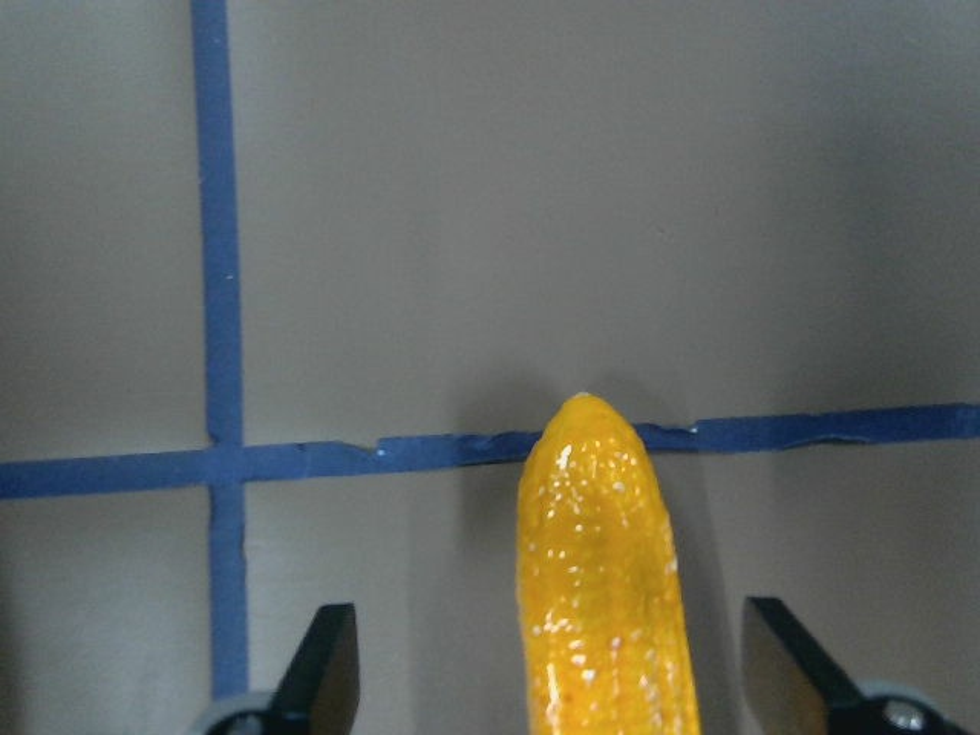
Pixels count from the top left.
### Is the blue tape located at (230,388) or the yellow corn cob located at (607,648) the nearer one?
the yellow corn cob

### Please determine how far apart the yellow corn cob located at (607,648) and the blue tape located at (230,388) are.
approx. 118mm

